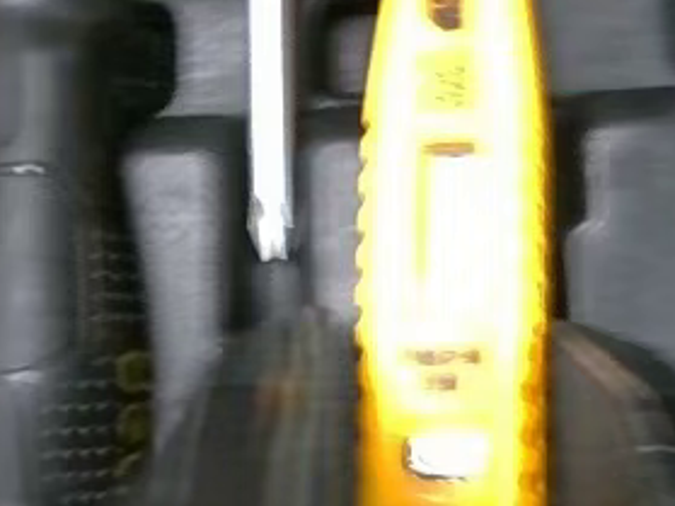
1. What is the true 3D distance from the black-handled screwdriver at <25, 308> to the point at <557, 303>? (Unit: cm)
Approx. 5.7 centimeters
2. Q: distance between the point at <90, 345> and the point at <170, 52>? (Unit: cm)
Approx. 3.9 centimeters
3. What depth would a depth sensor at the camera report for the black-handled screwdriver at <25, 308>? (Unit: cm)
Approx. 10.2 centimeters
4. Which lies at a shorter distance from the camera: the point at <170, 52> or the point at <376, 267>?
The point at <376, 267>
5. The point at <240, 456> — depth? (Unit: cm)
Approx. 6.9 centimeters
6. How far from the camera would you say the point at <557, 303> is? (Unit: cm)
Approx. 10.3 centimeters
7. How far are the point at <376, 267> and the point at <240, 456> from each other? (Unit: cm)
Approx. 3.1 centimeters
